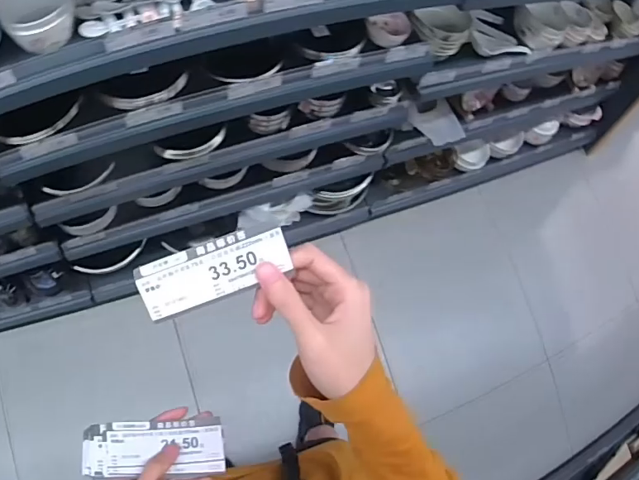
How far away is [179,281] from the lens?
0.318 metres

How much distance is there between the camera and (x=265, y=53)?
36.43 inches

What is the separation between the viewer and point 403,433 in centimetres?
35.7

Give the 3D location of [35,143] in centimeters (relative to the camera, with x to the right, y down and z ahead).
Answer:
(-47.7, -17.0, 75.6)

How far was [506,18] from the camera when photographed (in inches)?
50.23

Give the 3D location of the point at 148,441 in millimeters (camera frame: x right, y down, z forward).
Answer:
(-135, 171, 386)

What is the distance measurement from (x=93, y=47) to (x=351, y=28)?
21.02 inches

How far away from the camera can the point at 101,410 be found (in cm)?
136.4

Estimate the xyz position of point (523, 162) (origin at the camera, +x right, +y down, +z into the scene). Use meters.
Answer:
(0.824, -0.290, 1.874)

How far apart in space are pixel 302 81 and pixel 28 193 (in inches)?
23.20

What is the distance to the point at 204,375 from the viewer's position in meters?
1.502

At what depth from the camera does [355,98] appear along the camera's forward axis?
3.739 feet

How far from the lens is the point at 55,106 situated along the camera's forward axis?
78.4 centimetres

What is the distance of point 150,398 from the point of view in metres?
1.429
